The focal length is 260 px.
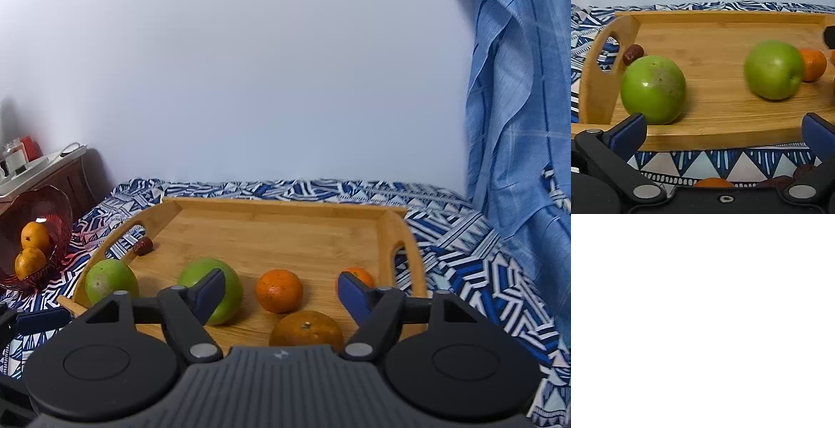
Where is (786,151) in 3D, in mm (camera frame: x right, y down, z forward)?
(70, 41, 219)

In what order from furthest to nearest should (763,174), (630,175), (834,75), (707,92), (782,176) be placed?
(834,75), (707,92), (763,174), (782,176), (630,175)

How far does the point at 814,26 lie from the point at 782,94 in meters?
0.224

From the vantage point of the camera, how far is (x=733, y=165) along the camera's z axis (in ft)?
0.689

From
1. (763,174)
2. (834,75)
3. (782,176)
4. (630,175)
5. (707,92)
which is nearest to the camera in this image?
(630,175)

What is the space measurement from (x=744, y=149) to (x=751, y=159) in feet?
0.039

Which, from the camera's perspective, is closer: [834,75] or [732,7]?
[834,75]

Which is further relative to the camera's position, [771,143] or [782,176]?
[771,143]

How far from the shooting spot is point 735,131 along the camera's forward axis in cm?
20.2

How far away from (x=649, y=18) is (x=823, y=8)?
0.406m

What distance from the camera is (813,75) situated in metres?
0.267

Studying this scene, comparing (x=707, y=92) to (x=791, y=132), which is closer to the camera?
(x=791, y=132)

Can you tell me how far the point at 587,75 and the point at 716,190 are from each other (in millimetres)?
207

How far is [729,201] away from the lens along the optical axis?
0.212ft

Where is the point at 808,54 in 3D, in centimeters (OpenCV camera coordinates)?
(11.2, -5.4, 26.3)

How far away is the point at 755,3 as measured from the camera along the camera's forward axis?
53.6 centimetres

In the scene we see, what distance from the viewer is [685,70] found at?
0.964ft

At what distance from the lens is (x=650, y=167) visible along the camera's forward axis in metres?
0.208

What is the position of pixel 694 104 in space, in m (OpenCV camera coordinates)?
(-0.008, -0.002, 0.253)

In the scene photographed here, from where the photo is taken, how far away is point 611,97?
25.1cm

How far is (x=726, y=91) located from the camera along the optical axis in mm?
268

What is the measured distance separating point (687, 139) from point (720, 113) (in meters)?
0.053

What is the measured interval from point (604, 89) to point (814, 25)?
34.3 cm
